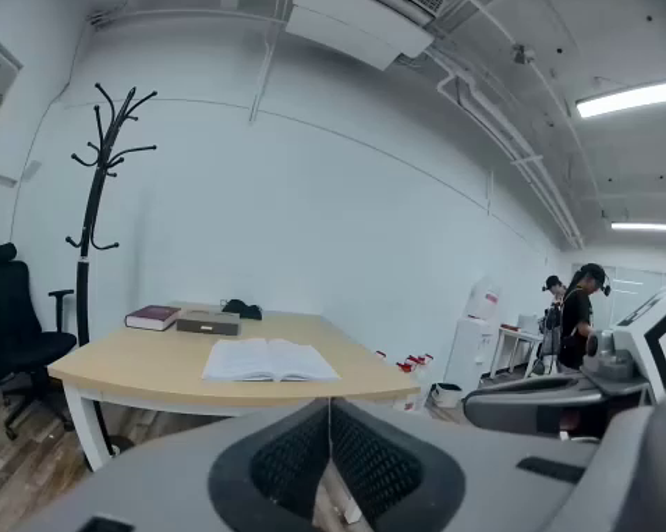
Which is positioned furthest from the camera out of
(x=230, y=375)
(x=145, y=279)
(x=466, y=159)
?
(x=466, y=159)

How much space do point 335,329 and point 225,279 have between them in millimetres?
755

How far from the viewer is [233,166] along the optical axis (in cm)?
125.6

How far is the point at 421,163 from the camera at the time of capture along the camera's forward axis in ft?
6.007

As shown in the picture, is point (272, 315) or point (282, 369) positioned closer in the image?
point (282, 369)

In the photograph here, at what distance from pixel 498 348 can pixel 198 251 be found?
350.3 centimetres

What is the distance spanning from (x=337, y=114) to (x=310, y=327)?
1608 millimetres

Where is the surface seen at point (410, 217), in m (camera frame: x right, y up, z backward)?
(0.659, 0.421, -1.763)

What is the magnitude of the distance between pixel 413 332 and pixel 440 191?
4.501 ft

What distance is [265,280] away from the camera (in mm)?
1327

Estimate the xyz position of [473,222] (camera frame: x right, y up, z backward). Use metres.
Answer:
(1.538, 0.520, -2.113)

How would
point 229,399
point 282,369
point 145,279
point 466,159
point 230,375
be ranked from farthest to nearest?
point 466,159
point 145,279
point 282,369
point 230,375
point 229,399

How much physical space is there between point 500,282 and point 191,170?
11.177 ft

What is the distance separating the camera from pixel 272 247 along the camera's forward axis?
134.6 centimetres

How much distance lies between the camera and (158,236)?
42.62 inches

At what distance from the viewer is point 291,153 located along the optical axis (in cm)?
139.8

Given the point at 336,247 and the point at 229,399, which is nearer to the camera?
the point at 229,399

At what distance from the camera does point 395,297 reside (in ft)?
5.579

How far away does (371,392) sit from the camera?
47.9 centimetres

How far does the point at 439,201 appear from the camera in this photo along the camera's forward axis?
6.260 feet

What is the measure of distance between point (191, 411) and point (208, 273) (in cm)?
103.3

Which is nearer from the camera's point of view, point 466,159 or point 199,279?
point 199,279

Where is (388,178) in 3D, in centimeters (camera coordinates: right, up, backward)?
(45.0, 72.3, -168.6)
